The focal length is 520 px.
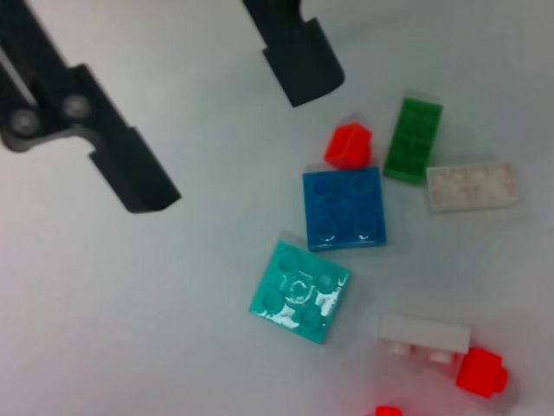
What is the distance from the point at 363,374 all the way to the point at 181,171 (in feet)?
0.37

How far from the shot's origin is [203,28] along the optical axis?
244 millimetres

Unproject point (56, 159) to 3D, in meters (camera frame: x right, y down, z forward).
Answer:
(-0.101, -0.023, 0.238)

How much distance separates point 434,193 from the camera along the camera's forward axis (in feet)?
0.67

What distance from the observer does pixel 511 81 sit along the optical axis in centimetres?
22.1

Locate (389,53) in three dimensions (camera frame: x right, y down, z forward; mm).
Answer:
(47, -69, 230)

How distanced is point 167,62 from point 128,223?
0.08 meters

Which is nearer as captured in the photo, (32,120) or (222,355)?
(32,120)

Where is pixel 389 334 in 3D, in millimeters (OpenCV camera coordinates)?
(40, 46, 195)

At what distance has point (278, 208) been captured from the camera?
22.1 centimetres

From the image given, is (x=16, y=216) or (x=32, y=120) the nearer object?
(x=32, y=120)

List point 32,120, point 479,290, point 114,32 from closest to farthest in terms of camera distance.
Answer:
point 32,120
point 479,290
point 114,32

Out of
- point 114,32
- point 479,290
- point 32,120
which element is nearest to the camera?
point 32,120

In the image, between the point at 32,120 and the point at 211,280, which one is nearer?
the point at 32,120

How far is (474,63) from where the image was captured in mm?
224

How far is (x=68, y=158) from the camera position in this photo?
237 mm

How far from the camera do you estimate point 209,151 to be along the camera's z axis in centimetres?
23.0

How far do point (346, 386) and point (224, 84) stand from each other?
0.14 metres

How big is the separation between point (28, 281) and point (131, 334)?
0.170 ft

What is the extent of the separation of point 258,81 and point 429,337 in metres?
0.13

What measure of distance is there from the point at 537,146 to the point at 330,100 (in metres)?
0.09

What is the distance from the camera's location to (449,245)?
0.21 m

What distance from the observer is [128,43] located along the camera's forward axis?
24.7 centimetres
